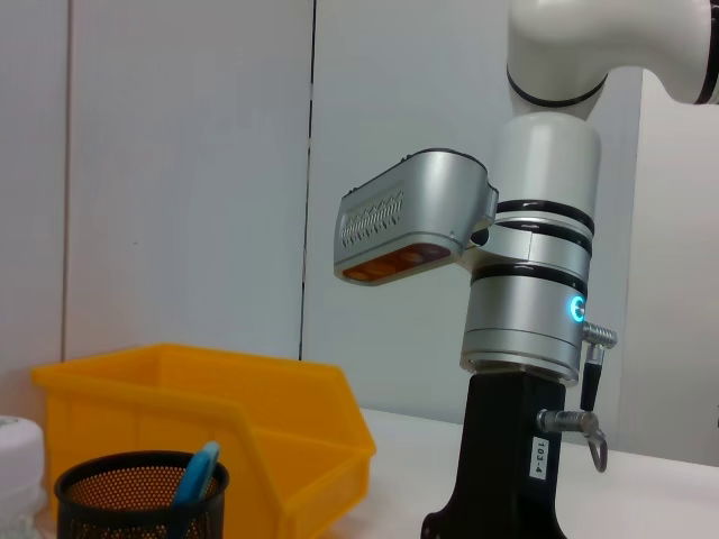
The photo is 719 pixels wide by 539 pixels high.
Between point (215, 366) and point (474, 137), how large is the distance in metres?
0.43

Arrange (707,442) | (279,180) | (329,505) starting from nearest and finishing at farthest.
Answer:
1. (329,505)
2. (279,180)
3. (707,442)

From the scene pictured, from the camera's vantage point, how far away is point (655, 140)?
214.2 centimetres

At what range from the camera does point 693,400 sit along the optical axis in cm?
216.1

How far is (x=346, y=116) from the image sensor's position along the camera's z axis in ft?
2.89

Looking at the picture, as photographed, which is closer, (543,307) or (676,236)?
(543,307)

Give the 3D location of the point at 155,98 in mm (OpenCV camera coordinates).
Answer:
(-177, -158, 624)

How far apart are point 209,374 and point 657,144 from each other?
1.95 metres

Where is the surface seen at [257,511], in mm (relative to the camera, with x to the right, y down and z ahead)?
(-58, 147, 424)

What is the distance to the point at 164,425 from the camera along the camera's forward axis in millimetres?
457

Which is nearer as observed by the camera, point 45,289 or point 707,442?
point 45,289

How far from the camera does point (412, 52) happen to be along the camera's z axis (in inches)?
33.40

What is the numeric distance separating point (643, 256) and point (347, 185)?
5.227 feet

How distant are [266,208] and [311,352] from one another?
215 mm

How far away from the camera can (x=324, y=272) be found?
90.4 centimetres

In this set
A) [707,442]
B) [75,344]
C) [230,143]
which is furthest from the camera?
[707,442]

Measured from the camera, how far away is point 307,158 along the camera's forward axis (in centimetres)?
90.0

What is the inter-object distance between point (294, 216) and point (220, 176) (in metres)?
0.17

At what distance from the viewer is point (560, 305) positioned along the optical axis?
0.36m

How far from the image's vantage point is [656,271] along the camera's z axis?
2175mm

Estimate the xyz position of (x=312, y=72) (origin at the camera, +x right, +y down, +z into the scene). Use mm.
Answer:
(-51, -261, 894)

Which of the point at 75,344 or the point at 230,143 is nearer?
the point at 75,344

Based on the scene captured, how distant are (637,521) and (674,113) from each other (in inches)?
73.74
